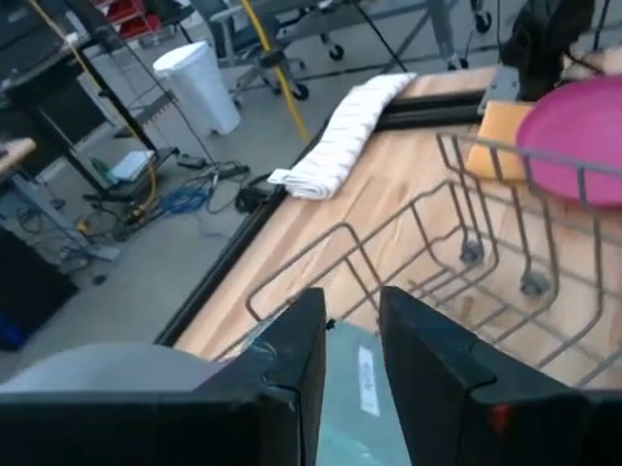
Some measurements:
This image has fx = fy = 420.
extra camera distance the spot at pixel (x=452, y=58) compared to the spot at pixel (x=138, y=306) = 0.48 m
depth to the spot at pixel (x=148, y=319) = 2.07 m
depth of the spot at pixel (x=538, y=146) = 0.53 m
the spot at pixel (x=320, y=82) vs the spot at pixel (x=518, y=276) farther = the spot at pixel (x=320, y=82)
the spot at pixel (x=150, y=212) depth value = 2.86 m
